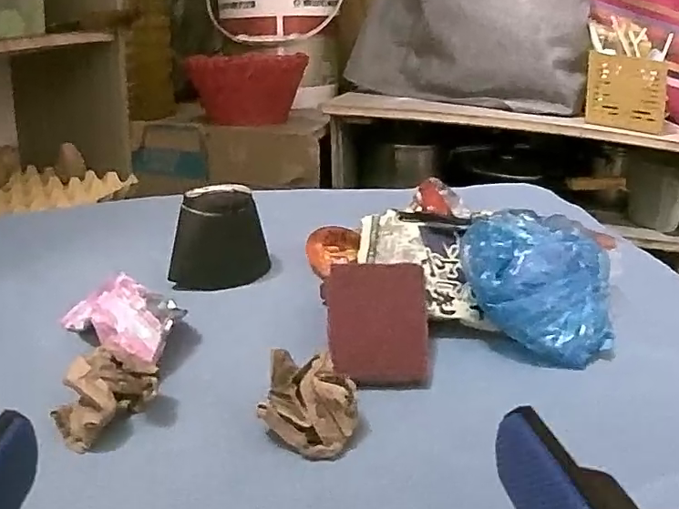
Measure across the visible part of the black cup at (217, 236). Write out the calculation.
Real size ≈ 7.0 cm
Edges: (174, 241), (262, 232)
Size in the image = sqrt((262 - 174)^2 + (241 - 232)^2) = 88 px
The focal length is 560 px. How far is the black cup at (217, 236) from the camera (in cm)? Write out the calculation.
Depth = focal length * real size / size in the image = 560 * 7.0 / 88 = 44.5 cm
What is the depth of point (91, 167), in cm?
100.0
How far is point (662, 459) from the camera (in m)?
0.22
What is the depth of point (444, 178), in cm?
106.2
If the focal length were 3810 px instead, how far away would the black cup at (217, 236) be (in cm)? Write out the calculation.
Depth = focal length * real size / size in the image = 3810 * 7.0 / 88 = 303.1 cm
